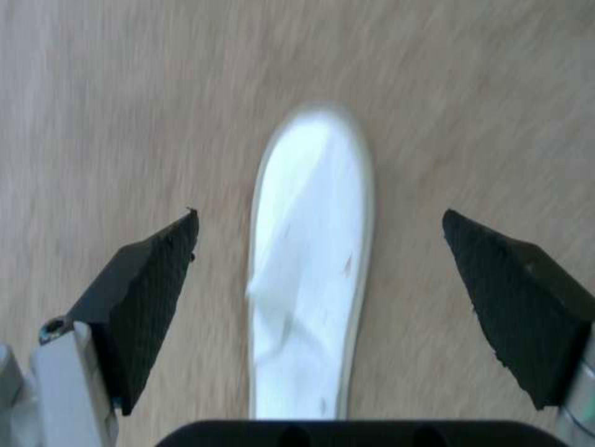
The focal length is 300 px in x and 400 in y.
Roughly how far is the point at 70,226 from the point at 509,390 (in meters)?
0.47

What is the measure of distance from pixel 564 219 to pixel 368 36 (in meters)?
0.17

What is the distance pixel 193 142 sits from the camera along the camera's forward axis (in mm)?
309

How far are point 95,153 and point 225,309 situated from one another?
0.771 ft

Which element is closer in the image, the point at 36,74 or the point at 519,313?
the point at 519,313

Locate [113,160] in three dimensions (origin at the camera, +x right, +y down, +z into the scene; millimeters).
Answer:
(-218, -55, 354)

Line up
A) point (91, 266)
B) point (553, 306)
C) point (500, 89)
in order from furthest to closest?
point (91, 266) → point (500, 89) → point (553, 306)

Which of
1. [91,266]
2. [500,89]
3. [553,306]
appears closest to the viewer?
[553,306]

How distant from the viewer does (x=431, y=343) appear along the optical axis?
0.700ft

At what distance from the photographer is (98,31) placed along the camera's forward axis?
1.253 ft

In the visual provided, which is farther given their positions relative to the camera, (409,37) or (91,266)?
(91,266)

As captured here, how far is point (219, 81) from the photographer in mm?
301

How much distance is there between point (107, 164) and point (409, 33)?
342mm

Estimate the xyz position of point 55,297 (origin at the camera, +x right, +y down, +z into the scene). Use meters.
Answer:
(-0.305, 0.070, 0.376)

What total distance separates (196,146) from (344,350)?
0.21 meters

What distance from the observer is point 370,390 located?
0.23 m

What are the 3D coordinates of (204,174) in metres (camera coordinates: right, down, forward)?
(-0.093, -0.036, 0.301)

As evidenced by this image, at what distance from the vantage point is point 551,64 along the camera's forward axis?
0.648 ft

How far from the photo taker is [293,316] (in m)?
0.24

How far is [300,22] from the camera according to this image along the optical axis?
0.890ft

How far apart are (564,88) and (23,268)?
1.953 feet

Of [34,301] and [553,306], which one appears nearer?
[553,306]

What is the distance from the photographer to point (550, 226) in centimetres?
19.2
